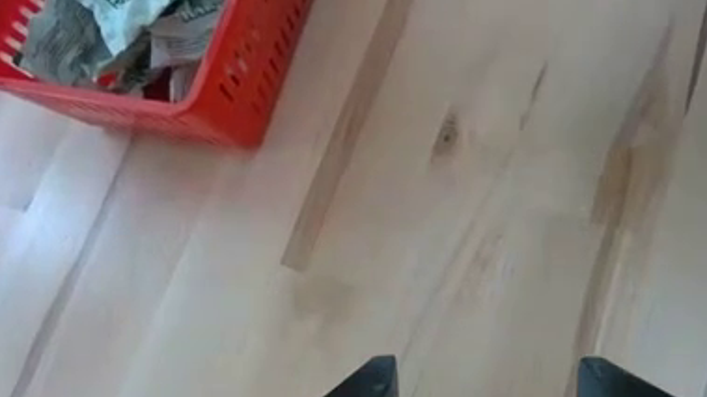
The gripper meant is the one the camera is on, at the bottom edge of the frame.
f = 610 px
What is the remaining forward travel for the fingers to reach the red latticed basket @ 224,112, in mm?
About 130 mm

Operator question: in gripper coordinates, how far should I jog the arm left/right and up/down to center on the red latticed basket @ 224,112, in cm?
8.7 cm left, 3.7 cm up

